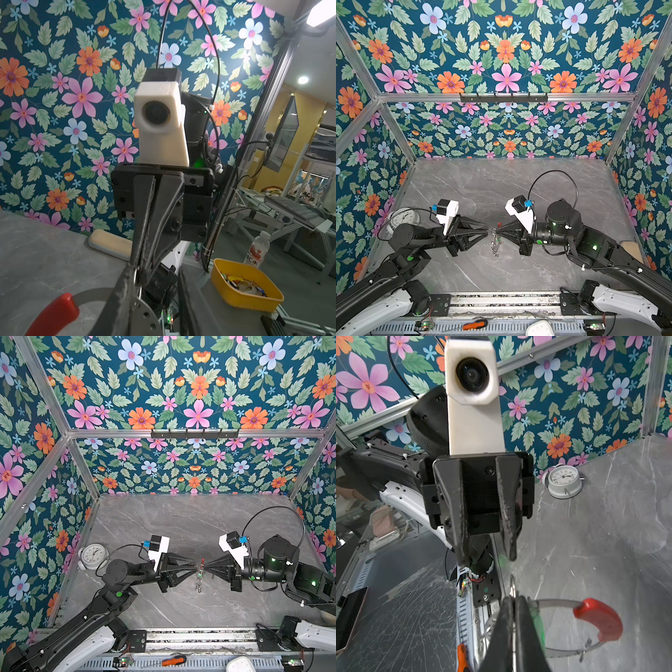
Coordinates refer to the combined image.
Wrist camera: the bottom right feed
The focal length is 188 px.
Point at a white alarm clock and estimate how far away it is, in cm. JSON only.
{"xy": [565, 481], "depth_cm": 63.2}
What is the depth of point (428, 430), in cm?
21.6
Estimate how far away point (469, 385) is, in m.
0.136
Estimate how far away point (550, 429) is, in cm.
71.5
